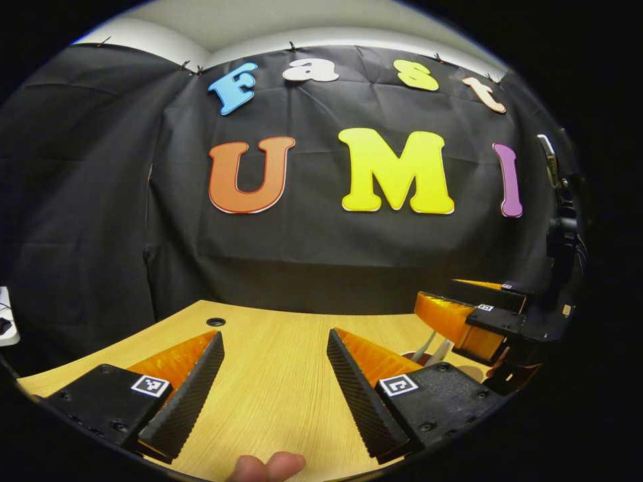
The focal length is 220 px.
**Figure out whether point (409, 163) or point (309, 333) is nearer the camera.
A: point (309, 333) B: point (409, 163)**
A

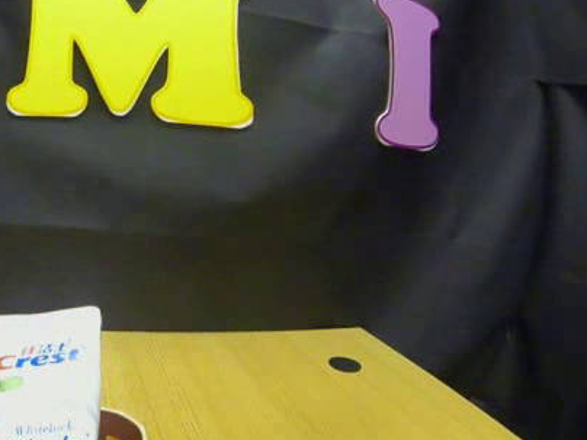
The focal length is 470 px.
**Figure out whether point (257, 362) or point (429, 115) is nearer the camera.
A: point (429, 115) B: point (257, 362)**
B

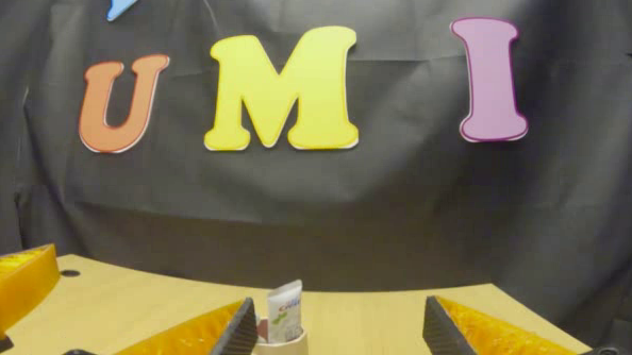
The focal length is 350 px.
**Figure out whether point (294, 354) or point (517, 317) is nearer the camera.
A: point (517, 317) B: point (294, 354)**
B

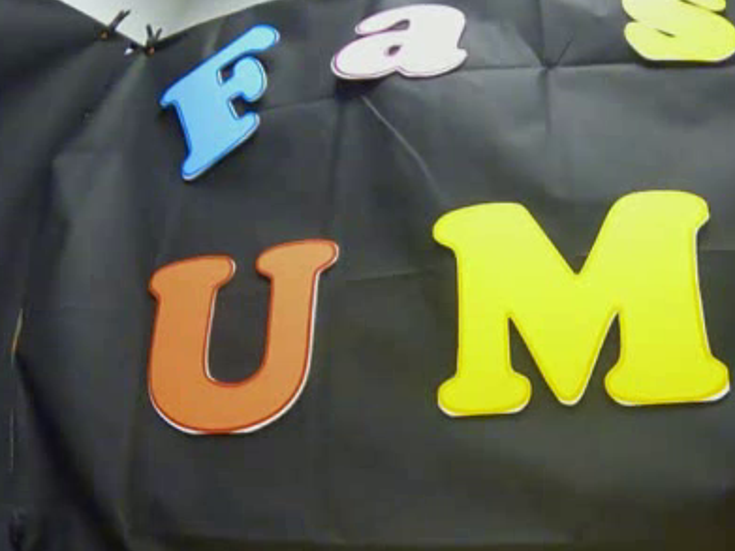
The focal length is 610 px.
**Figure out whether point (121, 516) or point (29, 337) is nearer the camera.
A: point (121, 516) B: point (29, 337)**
A

